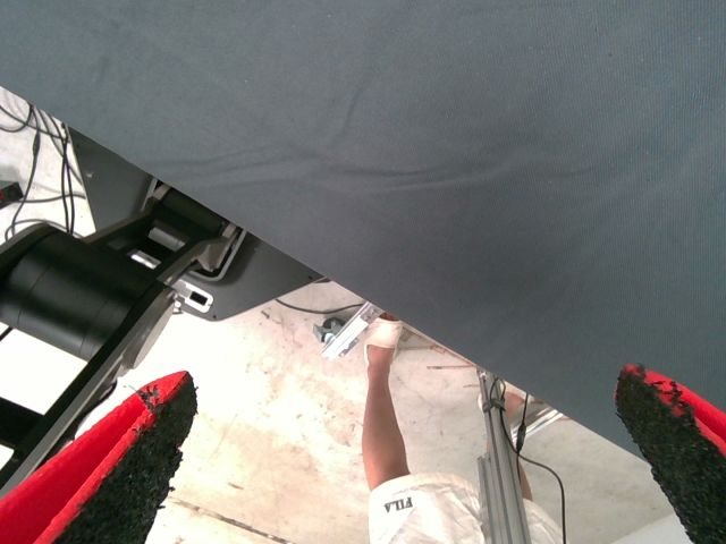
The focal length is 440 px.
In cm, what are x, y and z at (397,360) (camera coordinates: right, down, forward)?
(9.4, 32.2, 148.2)

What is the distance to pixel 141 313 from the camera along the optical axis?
491 millimetres

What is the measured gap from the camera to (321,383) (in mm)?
1536

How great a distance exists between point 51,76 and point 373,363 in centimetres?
117.6

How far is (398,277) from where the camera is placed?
0.273 meters

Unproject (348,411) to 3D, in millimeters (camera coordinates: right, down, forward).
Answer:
(-77, 537, 1602)

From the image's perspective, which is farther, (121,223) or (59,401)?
(121,223)

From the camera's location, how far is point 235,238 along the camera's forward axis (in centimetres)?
91.5

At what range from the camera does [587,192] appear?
23.6 centimetres

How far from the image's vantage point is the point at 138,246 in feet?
2.519

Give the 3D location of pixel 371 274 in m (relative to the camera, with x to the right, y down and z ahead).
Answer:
(0.001, 0.005, 0.274)

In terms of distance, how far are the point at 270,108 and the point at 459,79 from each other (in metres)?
0.098

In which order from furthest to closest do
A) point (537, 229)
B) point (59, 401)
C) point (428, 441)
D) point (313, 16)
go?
1. point (428, 441)
2. point (59, 401)
3. point (537, 229)
4. point (313, 16)

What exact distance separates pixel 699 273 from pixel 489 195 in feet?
0.446

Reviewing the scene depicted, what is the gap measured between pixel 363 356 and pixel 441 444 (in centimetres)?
53.6

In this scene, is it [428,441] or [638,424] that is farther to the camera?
[428,441]

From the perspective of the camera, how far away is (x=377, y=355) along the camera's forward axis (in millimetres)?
1331

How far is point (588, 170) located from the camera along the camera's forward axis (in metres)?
0.230

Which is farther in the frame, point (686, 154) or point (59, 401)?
point (59, 401)

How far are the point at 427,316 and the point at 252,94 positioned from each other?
168 millimetres

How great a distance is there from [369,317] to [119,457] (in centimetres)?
116.9

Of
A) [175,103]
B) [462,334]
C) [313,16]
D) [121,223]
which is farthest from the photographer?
[121,223]

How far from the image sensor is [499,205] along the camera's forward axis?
0.244m
